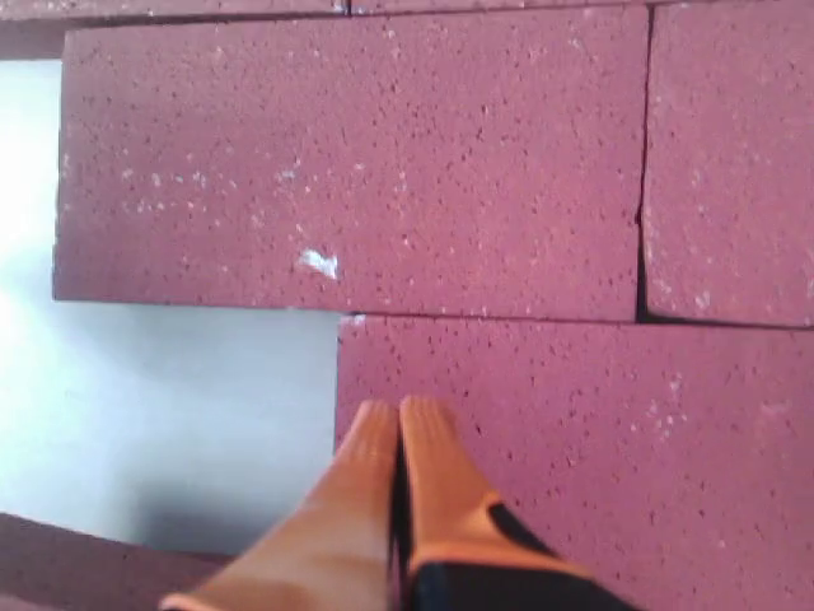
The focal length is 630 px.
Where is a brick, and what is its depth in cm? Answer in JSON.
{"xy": [453, 155], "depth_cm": 24.2}
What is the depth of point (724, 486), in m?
0.222
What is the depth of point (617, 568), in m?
0.228
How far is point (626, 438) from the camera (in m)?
0.228
